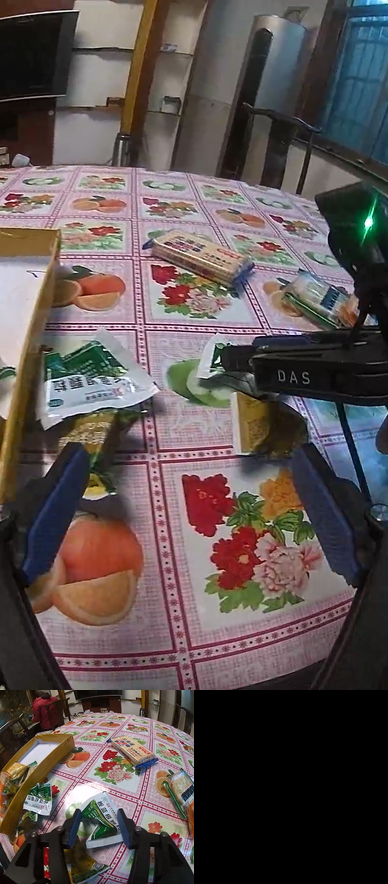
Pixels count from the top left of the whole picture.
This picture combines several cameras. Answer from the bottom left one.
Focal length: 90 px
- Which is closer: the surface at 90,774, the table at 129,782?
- It looks like the table at 129,782 is nearer.
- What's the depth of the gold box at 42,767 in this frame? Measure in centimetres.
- The depth is 17.1 centimetres.
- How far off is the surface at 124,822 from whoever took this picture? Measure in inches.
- Looks like 3.4 inches.
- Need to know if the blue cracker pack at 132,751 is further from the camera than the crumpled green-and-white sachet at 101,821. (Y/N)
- Y.
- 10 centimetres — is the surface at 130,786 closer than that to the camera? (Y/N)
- N.
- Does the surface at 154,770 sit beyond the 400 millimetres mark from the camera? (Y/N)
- N.
